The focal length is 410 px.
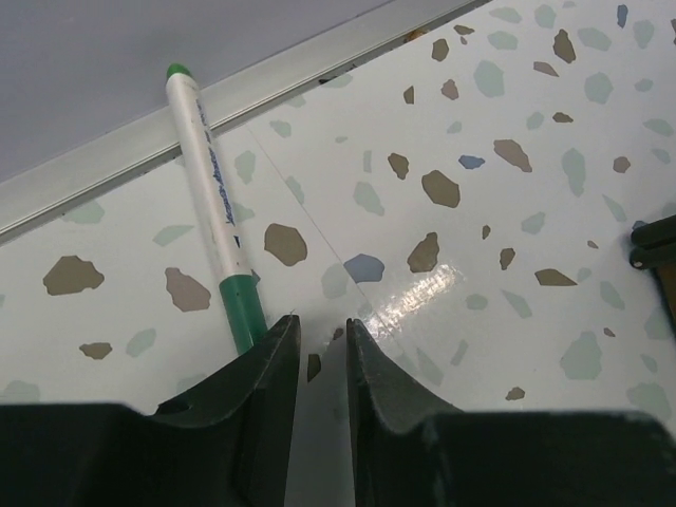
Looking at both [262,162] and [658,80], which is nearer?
[262,162]

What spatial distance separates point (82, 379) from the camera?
0.458ft

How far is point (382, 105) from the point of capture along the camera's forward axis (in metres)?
0.186

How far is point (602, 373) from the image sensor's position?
6.50 inches

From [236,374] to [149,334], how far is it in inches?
2.88

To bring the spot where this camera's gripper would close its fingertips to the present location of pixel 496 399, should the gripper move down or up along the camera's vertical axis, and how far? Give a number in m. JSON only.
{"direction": "down", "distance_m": 0.030}

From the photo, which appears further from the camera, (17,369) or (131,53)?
(131,53)

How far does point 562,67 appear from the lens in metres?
0.206

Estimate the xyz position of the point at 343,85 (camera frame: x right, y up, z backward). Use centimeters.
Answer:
(0.0, 7.8, -18.6)

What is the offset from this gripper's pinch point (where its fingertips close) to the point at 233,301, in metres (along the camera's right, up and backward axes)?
(-0.031, 0.008, 0.001)

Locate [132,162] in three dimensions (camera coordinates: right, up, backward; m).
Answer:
(-0.086, 0.039, -0.166)

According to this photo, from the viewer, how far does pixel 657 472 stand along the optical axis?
1.21 inches

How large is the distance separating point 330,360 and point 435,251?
2.42 inches

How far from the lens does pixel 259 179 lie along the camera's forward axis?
168 mm

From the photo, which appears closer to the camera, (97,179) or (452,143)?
(97,179)

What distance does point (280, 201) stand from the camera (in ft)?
0.547

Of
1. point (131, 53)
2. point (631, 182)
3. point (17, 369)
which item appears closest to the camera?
point (17, 369)

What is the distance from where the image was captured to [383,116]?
0.604 ft

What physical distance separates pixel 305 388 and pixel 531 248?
11.1 cm

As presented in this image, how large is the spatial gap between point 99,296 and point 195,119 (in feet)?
0.252

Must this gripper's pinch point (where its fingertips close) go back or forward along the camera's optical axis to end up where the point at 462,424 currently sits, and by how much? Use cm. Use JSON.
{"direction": "back", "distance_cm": 11.6}

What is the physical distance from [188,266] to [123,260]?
0.024 meters

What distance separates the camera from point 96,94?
0.165 metres

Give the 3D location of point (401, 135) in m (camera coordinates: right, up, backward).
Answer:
(0.025, 0.054, -0.183)

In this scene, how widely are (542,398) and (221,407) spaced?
136mm

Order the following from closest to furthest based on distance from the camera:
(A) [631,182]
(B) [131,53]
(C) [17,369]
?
(C) [17,369] < (B) [131,53] < (A) [631,182]

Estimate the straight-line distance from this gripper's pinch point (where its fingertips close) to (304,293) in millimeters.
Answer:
16
